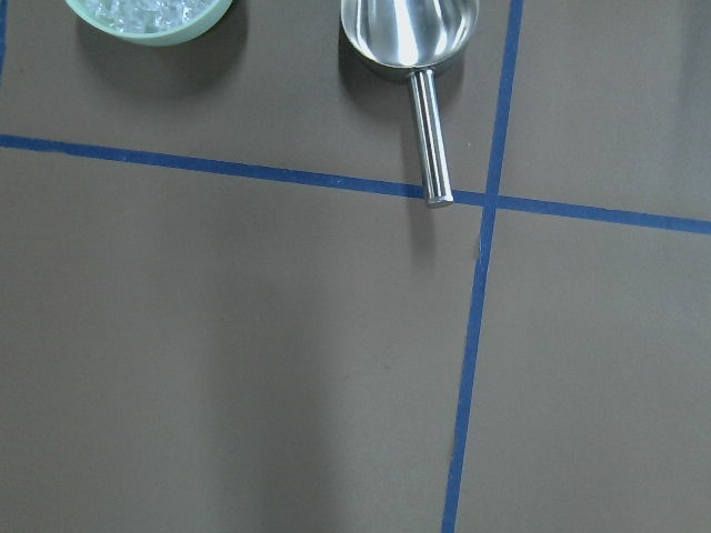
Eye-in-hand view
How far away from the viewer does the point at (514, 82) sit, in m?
0.397 m

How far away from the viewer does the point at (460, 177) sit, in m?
0.397 m

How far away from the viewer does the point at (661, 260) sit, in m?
0.394 m

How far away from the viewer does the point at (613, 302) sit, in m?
0.394 m

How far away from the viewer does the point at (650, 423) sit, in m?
0.392 m

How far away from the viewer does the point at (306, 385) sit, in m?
0.398 m

